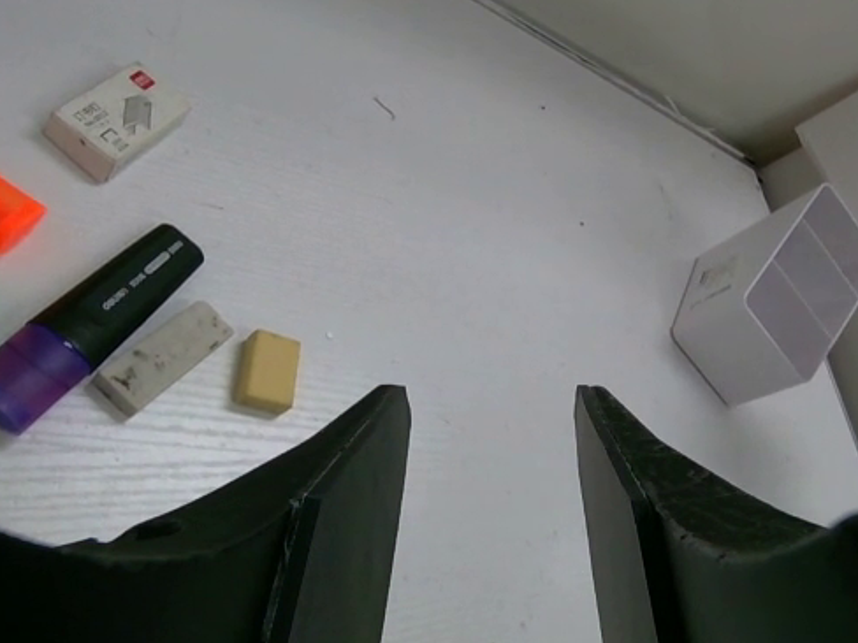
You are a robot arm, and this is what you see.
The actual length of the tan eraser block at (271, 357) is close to 3 cm.
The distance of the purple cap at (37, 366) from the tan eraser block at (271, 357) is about 9 cm.
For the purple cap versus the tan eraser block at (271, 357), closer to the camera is the purple cap.
